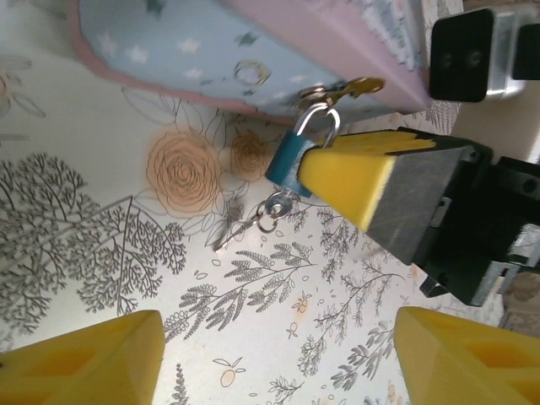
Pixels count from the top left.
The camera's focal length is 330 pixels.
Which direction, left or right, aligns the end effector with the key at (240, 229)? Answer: left
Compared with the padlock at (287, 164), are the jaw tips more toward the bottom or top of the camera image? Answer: bottom
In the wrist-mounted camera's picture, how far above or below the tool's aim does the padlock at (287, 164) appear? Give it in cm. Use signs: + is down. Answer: -2.5
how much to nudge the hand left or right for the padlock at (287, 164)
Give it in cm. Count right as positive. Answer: +0.4
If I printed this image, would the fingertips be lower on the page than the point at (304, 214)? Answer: yes
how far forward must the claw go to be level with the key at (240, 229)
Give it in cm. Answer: 8.4
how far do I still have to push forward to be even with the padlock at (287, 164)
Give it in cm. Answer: 6.5
